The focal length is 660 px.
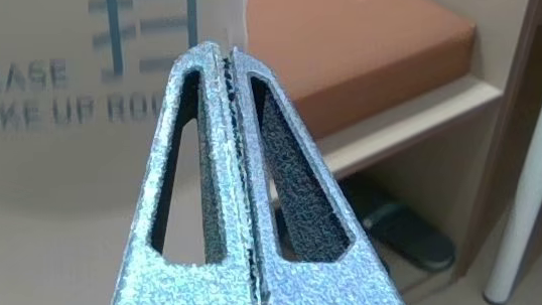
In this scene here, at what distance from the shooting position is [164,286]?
0.257 ft

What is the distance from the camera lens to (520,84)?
0.990m

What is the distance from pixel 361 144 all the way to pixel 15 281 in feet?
2.191

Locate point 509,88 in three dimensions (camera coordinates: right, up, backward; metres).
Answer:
(0.332, 0.093, -0.986)

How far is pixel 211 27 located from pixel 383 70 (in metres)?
0.743

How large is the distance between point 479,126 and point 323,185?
1.002m

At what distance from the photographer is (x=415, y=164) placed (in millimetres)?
1192

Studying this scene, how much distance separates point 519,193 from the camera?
1.070m

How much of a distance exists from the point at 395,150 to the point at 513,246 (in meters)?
0.352

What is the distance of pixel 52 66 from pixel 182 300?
0.317 ft

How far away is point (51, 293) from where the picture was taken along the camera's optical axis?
10.28 inches

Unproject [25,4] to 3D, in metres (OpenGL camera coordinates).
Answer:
(-0.057, 0.034, -0.141)

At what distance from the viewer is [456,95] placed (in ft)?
3.219

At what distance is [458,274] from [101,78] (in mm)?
1167

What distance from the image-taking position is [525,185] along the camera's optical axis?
3.462ft

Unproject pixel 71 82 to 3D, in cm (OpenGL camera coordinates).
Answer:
(-5.1, 1.7, -15.8)

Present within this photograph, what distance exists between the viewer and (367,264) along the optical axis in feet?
0.276

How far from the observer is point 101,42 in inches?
5.91
